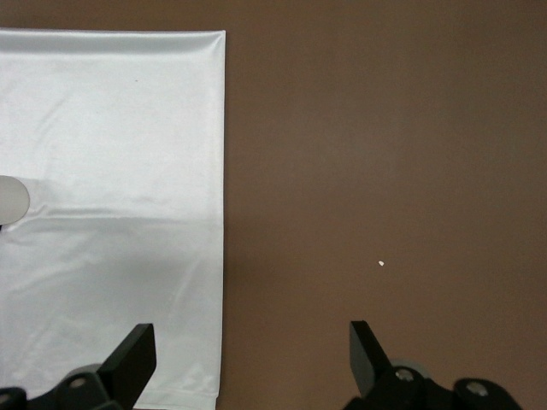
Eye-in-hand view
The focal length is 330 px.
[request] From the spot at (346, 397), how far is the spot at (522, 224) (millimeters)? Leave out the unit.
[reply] 461
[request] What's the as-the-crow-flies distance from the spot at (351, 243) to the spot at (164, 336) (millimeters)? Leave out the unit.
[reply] 391
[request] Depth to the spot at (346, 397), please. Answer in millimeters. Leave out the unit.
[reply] 629
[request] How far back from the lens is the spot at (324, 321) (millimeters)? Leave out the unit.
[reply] 617
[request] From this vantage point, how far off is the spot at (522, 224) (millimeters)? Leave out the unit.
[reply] 598
